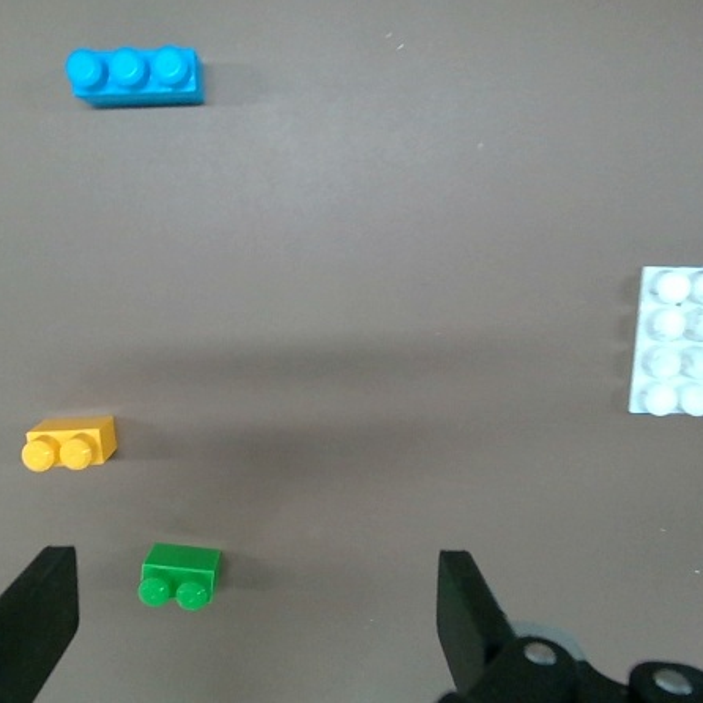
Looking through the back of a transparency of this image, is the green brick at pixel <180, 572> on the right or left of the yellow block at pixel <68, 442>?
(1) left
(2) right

(1) left

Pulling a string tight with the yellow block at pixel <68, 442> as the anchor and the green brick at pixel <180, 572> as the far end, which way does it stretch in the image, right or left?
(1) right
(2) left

(1) right

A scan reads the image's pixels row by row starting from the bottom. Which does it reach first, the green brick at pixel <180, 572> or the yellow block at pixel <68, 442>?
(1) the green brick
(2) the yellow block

(1) the green brick

